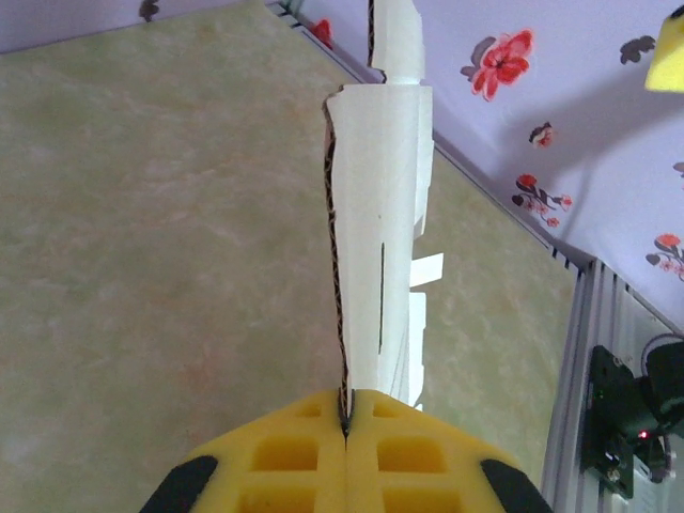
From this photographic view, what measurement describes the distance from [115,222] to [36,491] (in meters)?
0.212

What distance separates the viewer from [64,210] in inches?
14.16

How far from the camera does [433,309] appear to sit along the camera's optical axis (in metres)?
0.504

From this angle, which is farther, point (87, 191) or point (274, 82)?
point (274, 82)

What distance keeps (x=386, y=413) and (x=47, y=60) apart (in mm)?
527

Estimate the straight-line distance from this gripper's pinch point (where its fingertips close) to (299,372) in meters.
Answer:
0.300

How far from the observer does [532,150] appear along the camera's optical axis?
2.367 feet

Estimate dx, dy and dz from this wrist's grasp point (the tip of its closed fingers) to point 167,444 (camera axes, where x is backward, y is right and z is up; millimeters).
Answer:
(-211, -129, -108)

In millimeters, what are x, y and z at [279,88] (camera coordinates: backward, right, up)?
(-592, -89, 237)

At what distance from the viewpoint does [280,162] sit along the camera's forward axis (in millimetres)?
514

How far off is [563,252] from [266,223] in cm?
60.7

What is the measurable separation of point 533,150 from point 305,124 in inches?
16.08

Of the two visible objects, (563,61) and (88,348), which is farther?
(563,61)

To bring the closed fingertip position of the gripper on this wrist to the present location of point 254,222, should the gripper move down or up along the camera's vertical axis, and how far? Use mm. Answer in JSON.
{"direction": "up", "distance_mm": 65}

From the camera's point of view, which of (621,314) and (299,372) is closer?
(299,372)

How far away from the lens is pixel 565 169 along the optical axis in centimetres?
71.3

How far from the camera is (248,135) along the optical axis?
513mm

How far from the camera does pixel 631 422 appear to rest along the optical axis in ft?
1.630

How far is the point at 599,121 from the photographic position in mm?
650

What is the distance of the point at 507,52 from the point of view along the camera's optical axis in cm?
65.8

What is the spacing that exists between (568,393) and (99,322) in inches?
21.25

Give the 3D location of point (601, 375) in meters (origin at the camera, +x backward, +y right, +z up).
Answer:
(-0.573, 0.357, -0.165)

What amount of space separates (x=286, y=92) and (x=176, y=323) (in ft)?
1.252

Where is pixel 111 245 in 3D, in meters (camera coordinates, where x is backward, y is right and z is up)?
(-0.363, -0.200, 0.009)

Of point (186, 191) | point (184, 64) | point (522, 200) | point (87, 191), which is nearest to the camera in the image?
point (87, 191)

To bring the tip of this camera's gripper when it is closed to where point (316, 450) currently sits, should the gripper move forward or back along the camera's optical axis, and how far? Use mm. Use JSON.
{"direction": "back", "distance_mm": 29}

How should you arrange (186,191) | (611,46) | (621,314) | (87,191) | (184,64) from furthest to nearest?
(621,314), (611,46), (184,64), (186,191), (87,191)
